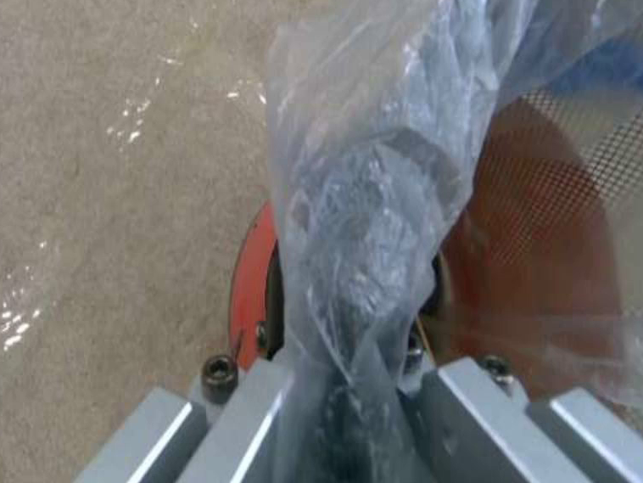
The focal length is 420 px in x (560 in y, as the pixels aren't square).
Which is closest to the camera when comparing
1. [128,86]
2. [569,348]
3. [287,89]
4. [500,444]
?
[500,444]

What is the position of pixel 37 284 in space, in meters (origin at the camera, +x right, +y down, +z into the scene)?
(-0.238, 0.027, 0.327)

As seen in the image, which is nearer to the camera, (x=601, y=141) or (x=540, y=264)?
(x=601, y=141)

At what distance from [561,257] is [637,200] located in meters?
0.034

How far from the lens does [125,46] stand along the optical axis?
0.414m

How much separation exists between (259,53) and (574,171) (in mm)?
365

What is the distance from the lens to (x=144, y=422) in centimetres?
7.4

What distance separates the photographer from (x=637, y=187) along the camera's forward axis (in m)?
0.184

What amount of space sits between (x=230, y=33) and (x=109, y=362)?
29.6 cm

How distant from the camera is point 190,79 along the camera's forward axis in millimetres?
432

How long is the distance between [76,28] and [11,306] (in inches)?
8.58

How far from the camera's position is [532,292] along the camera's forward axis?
0.720 ft

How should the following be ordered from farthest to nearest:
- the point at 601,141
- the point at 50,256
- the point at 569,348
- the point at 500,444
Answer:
1. the point at 50,256
2. the point at 569,348
3. the point at 601,141
4. the point at 500,444

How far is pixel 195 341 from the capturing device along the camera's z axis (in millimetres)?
364

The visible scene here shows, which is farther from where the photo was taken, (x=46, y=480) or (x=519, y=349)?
(x=46, y=480)

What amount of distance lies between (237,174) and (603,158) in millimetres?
316

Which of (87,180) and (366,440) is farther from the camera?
(87,180)

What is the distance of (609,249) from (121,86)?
40.6 centimetres

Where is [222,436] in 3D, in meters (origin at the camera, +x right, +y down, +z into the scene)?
(-0.018, 0.026, 0.073)

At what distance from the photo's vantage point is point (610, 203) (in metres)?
0.191

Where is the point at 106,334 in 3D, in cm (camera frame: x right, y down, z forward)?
(-18.3, 5.9, 33.8)

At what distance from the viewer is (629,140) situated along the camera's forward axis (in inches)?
7.00

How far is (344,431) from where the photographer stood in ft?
0.300
